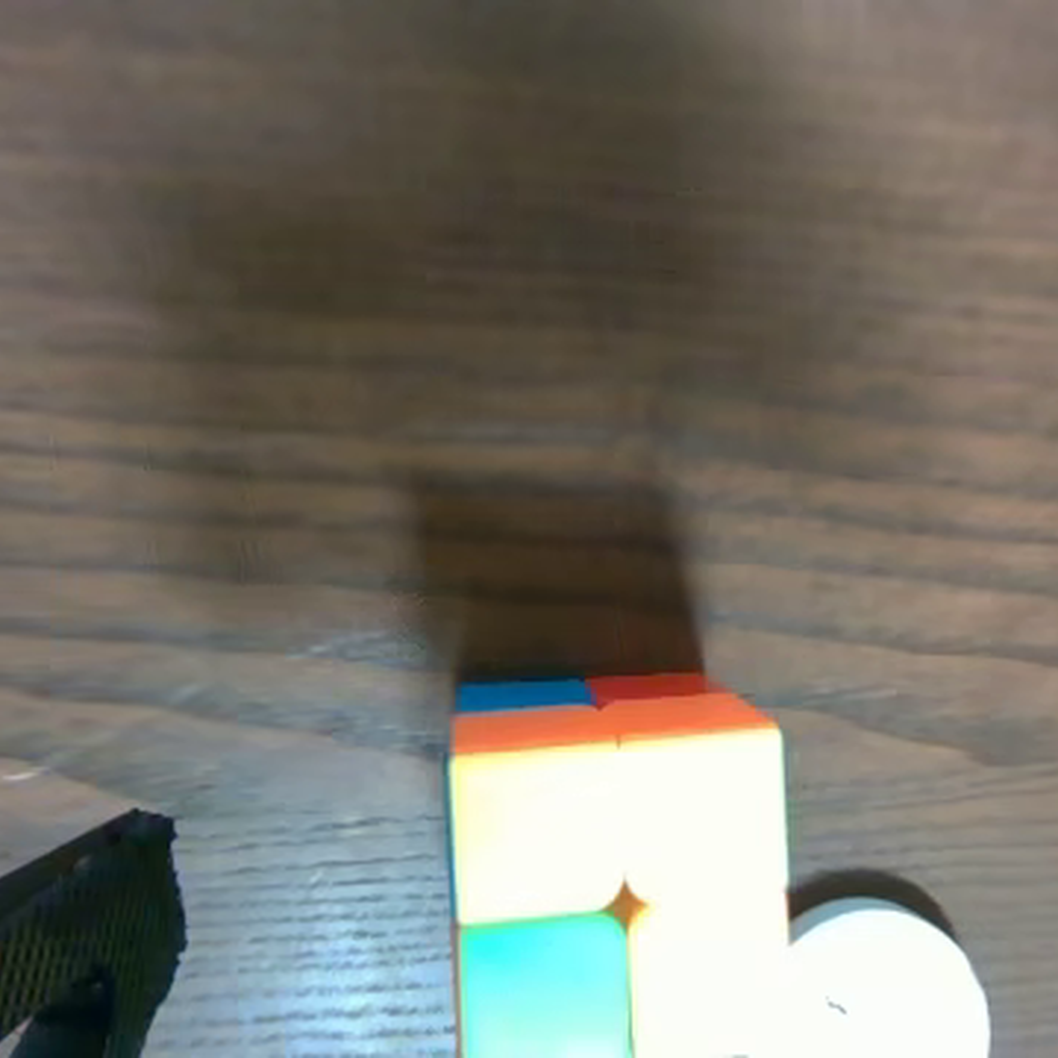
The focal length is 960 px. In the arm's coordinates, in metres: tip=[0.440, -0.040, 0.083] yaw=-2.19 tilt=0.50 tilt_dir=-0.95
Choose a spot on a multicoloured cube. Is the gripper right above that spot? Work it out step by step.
Multicoloured cube: pixel (618, 774)
Where the gripper would land: (566, 770)
Error right in the image ~ 0.008 m
Error up in the image ~ -0.001 m
Image right, in the arm's axes = (cos(yaw), sin(yaw)) = (cos(-2.19), sin(-2.19)) = (-0.580, -0.814)
Image up, in the arm's axes = (-sin(yaw), cos(yaw)) = (0.814, -0.580)
Move = error right * image right + error up * image up = 0.008 * (-0.580, -0.814) + (-0.001) * (0.814, -0.580) = (-0.005, -0.006) m
Target = tip + move = (0.440, -0.040) + (-0.005, -0.006) = (0.435, -0.046) m
Length of the move = sqrt((-0.005)**2 + (-0.006)**2) = 0.008 m
Lined up (within 0.02 m)? 0.008 < 0.02, so yes
